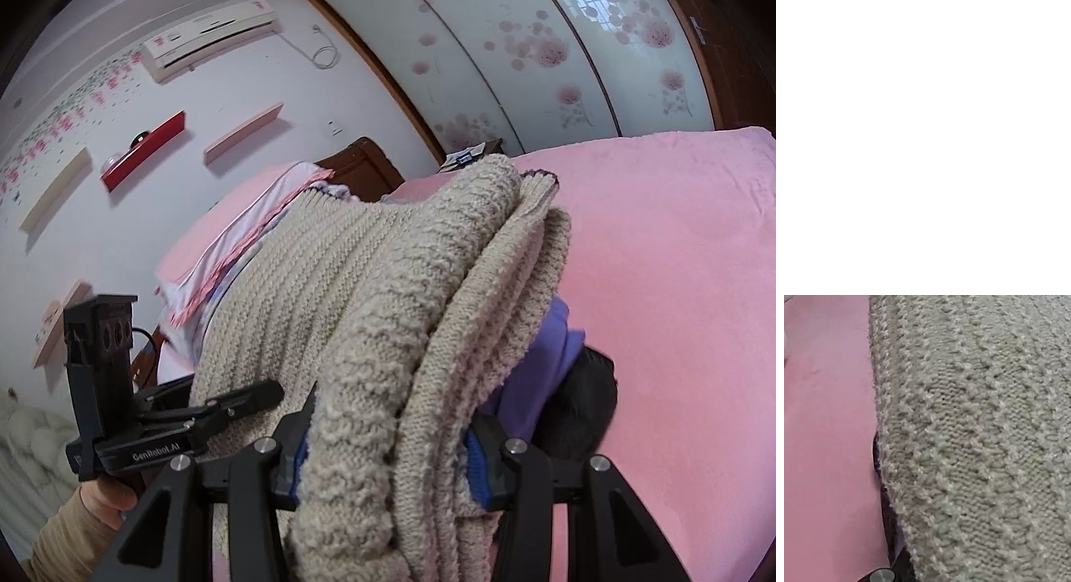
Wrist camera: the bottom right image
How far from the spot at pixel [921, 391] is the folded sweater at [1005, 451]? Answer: 24 mm
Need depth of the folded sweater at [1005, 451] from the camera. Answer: 73 mm
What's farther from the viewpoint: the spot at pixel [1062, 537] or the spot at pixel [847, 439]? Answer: The spot at pixel [847, 439]
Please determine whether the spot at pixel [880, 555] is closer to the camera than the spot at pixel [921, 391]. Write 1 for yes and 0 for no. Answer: 0
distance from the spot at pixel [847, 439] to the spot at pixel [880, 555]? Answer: 230 mm
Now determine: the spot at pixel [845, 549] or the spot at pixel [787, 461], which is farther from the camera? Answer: The spot at pixel [787, 461]
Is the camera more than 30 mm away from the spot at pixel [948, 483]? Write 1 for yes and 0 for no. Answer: 1
